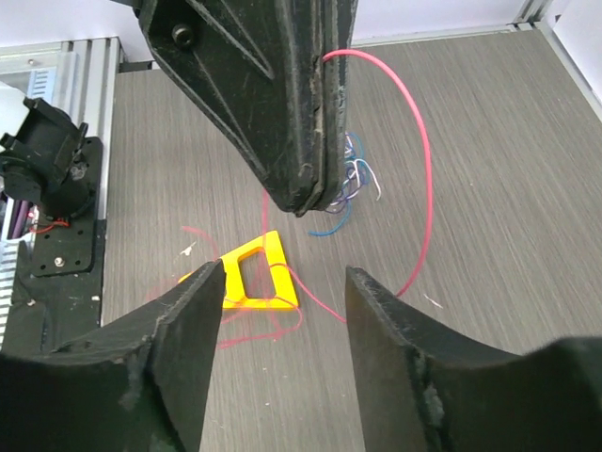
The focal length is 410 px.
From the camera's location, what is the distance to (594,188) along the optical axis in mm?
544

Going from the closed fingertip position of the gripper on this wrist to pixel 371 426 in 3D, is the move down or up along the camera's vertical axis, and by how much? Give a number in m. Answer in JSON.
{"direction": "down", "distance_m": 0.033}

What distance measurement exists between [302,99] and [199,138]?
48.9 centimetres

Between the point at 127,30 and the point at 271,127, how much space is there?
0.67 m

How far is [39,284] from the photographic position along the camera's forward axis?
459 mm

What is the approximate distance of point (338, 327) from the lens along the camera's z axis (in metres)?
0.45

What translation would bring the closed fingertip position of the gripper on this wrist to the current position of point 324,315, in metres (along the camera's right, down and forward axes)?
(0.033, 0.083, 0.307)

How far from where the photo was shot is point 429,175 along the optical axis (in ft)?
1.77

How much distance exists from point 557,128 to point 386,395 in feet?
2.10

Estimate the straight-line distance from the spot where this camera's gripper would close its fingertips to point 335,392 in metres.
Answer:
0.31

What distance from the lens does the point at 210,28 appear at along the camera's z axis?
132mm

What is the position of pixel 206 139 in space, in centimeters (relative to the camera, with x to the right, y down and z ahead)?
(-13.3, -12.1, 56.8)

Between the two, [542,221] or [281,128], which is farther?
[542,221]

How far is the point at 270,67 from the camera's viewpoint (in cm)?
11.4

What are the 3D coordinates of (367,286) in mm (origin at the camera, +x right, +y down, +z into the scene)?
(19, 18, 119)

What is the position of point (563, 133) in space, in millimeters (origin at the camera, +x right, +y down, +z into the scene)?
(375, -132, 586)

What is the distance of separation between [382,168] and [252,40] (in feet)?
1.49

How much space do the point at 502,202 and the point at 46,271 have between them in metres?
0.57

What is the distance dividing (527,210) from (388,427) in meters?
0.52

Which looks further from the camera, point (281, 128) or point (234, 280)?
point (234, 280)

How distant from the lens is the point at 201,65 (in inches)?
5.35

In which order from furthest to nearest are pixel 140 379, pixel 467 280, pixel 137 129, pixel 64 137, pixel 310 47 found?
pixel 137 129 → pixel 467 280 → pixel 64 137 → pixel 310 47 → pixel 140 379

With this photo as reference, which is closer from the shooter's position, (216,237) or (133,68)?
(216,237)

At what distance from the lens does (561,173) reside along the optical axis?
0.55m

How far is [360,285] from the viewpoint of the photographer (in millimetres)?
119

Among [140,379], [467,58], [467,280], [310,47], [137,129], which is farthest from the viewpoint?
[467,58]

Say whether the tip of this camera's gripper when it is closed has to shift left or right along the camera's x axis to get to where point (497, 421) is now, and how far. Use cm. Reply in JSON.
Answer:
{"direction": "right", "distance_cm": 3.0}
